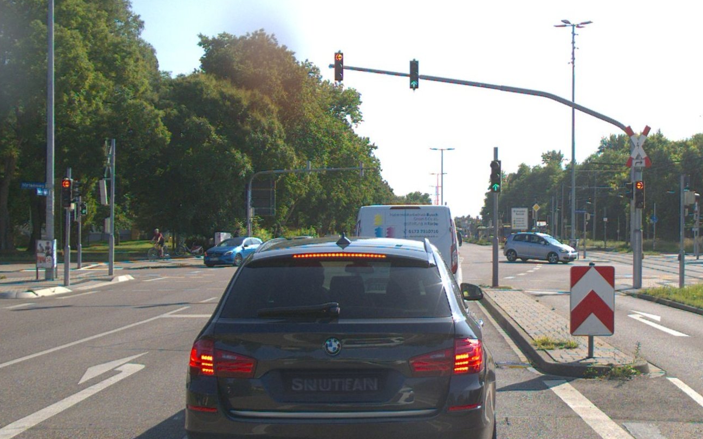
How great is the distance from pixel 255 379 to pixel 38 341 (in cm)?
982

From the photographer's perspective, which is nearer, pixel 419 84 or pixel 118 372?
pixel 118 372

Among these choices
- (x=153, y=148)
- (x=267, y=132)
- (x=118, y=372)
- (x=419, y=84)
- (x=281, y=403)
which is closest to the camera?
(x=281, y=403)

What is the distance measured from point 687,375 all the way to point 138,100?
4789cm

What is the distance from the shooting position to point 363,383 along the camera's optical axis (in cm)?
456

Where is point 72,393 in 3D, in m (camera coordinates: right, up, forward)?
(-2.69, -1.61, 8.71)

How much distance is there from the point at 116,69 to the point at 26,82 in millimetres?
6105

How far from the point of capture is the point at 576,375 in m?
9.36

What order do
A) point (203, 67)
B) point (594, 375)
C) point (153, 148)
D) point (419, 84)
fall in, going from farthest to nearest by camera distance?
point (203, 67) → point (153, 148) → point (419, 84) → point (594, 375)

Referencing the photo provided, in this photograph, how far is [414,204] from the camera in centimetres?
1490

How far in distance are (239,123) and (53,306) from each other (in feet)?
129

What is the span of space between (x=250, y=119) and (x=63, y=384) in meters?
50.6

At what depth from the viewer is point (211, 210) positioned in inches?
2425

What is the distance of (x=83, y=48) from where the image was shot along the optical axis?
5205 cm

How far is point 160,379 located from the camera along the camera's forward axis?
31.1 ft

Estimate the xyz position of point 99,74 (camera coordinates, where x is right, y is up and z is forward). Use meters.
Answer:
(-15.96, 8.78, 57.38)

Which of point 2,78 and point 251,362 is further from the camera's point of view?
point 2,78

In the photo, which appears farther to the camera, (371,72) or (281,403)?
(371,72)

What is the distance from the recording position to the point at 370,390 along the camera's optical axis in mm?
4553

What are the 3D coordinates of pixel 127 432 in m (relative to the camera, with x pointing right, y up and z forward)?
(-1.74, -1.59, 6.98)

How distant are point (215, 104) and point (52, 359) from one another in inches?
1906

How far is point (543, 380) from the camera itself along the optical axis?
8969 mm

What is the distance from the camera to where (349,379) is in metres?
4.50
